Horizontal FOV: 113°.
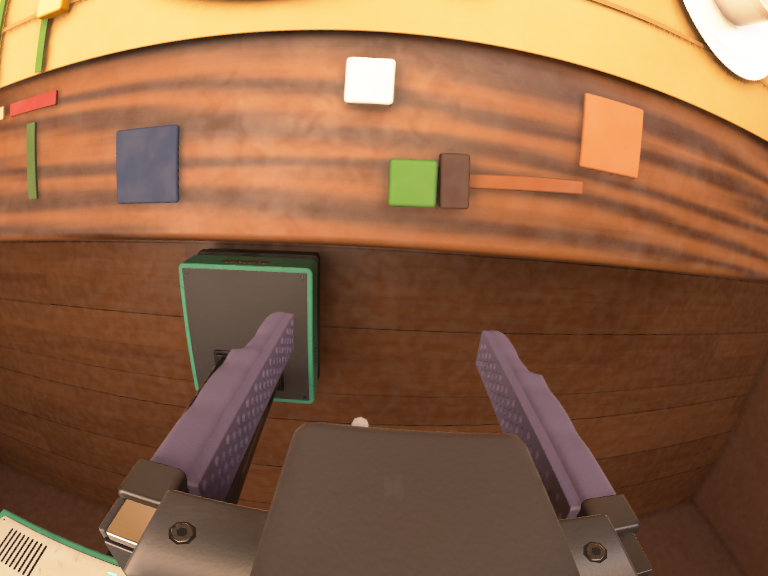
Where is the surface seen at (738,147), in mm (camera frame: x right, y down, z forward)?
(591, -234, 429)

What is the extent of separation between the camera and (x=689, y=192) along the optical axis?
45.6cm

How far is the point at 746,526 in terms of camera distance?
1.321 m

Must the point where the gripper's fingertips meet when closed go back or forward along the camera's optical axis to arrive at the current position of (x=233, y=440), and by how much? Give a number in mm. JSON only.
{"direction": "back", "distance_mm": 75}

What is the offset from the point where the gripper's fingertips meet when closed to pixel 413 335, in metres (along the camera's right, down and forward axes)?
(0.102, 0.144, 1.189)

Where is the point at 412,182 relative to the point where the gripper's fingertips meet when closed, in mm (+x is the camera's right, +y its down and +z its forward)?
(31, -140, 258)

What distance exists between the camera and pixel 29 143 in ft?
1.281

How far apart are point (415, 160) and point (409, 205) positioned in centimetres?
5.2

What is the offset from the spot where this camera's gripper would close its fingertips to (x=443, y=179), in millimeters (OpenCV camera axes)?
(66, -145, 259)

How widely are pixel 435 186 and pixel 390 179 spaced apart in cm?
5.1

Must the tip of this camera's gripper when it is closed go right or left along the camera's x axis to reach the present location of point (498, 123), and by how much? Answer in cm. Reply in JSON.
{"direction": "right", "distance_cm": 13.6}

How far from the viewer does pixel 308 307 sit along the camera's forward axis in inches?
41.39

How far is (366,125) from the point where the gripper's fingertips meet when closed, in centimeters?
33.4

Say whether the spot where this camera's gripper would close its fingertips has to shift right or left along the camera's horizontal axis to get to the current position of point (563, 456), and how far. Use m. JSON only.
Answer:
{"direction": "right", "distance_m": 0.045}

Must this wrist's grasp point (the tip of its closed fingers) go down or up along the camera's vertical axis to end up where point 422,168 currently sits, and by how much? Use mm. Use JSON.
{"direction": "up", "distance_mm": 156}

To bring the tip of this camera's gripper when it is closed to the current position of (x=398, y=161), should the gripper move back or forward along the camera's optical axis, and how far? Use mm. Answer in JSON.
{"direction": "forward", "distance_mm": 251}

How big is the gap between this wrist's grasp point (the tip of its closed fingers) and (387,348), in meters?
1.217

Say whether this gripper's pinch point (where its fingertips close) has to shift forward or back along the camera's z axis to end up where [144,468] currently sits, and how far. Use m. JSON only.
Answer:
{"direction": "back", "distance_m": 0.102}

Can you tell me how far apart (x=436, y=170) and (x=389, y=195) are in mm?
60

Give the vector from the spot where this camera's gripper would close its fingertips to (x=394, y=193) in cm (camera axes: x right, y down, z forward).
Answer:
(1.0, -12.8, 26.2)
